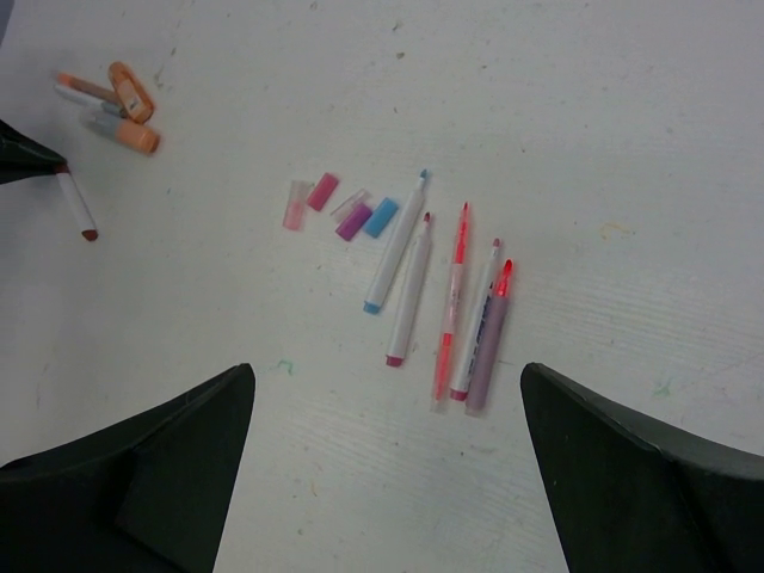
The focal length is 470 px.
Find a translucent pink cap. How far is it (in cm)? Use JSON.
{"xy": [293, 221], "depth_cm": 38.5}
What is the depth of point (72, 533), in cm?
6.3
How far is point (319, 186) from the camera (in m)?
0.370
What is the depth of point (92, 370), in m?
0.444
